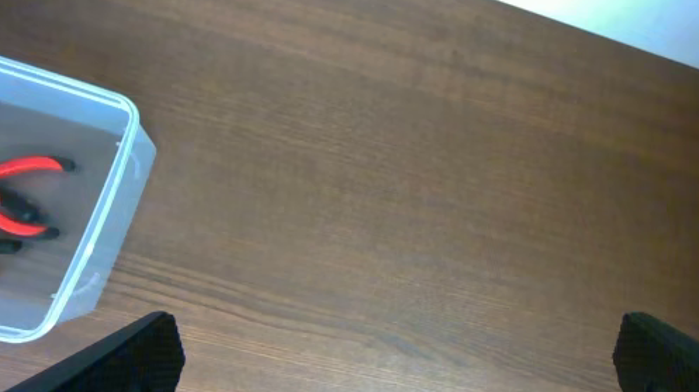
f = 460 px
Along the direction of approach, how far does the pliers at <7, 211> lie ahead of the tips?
25.8 cm
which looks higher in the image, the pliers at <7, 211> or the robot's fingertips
the pliers at <7, 211>
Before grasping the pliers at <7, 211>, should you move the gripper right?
no
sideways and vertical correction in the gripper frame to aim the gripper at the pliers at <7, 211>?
32.7 cm left, then 12.0 cm down
